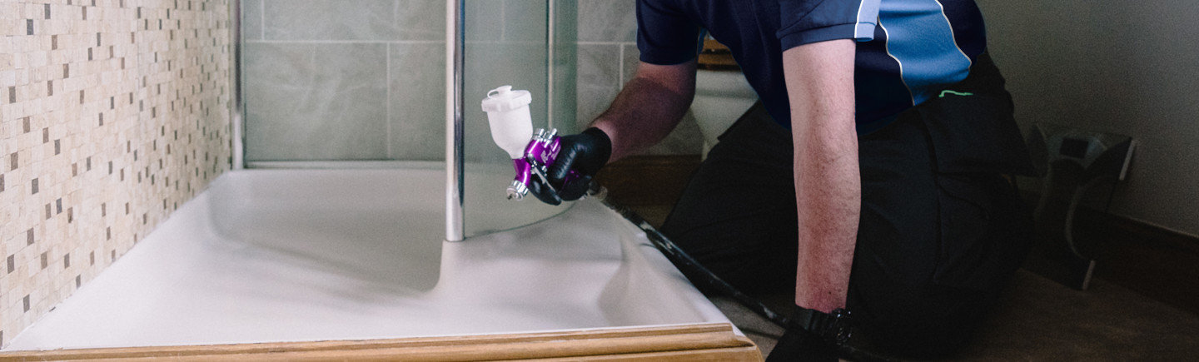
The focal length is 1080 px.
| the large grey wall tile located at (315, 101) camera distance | 2.5 metres |
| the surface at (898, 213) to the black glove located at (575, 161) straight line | 0.5 metres |
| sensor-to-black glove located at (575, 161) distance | 1.7 metres |
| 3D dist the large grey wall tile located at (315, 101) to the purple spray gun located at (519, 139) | 1.1 metres |
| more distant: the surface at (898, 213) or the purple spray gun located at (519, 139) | The surface at (898, 213) |
